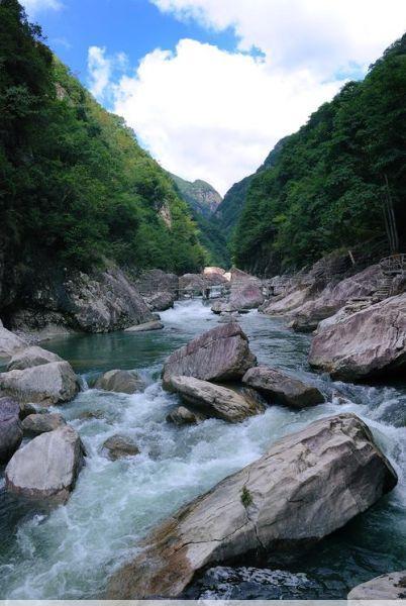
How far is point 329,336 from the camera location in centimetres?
1238

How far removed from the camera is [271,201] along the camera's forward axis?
62.2 metres

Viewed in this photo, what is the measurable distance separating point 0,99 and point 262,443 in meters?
18.3

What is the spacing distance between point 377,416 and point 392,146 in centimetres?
1530

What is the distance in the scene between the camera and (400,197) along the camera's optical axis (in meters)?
21.3

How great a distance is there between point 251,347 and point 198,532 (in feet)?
38.3

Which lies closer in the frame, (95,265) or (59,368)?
(59,368)

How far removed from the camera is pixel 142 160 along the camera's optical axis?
77.8 meters

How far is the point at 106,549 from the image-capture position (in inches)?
206

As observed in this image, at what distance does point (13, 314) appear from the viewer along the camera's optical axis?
20.8 m

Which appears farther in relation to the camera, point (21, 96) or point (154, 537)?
point (21, 96)

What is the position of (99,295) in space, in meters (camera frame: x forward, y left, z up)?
(24.00, 6.16, 0.45)

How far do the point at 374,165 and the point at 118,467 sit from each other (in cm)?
1897

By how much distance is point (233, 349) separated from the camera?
10828 mm

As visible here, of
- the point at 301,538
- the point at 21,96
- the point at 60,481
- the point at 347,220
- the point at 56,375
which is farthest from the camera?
the point at 347,220

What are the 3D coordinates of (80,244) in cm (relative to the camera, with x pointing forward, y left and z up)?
(2347, 714, 338)

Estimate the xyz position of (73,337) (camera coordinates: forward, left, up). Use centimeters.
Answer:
(2144, 689, -185)

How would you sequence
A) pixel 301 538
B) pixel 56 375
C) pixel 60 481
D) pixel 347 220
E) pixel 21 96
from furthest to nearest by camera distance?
pixel 347 220, pixel 21 96, pixel 56 375, pixel 60 481, pixel 301 538

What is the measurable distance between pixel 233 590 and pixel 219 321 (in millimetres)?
22163

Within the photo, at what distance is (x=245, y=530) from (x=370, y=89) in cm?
2255

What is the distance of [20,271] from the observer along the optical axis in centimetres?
2052

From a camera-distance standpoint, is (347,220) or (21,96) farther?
(347,220)

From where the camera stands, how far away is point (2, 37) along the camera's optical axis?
705 inches
